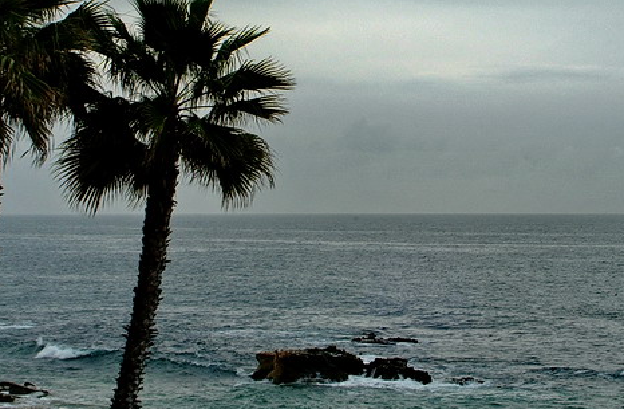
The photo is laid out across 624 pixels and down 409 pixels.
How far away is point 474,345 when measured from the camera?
56.5 m

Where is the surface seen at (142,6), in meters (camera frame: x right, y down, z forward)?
(-1.94, -2.27, 12.08)

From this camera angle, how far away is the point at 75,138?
12.3 metres

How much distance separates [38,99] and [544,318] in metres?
60.6

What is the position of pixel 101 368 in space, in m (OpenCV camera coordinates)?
(-10.78, 8.43, 52.02)

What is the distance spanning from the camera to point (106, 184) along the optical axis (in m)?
12.3

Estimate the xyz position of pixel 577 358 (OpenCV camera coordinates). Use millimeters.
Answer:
(13742, 7935, 50314)

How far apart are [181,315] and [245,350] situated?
17909mm

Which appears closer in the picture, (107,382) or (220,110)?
(220,110)

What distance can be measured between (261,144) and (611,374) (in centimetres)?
3720

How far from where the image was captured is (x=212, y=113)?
40.0 feet

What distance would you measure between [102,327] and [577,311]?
110 ft

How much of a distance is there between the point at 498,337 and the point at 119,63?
165ft

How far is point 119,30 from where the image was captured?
1225cm

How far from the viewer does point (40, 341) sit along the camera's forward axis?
59.8m

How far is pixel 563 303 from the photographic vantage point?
77.7m

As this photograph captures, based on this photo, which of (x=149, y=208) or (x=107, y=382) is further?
(x=107, y=382)

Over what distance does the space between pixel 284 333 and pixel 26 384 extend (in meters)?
20.7

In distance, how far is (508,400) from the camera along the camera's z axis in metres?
40.2

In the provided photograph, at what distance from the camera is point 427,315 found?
71100mm
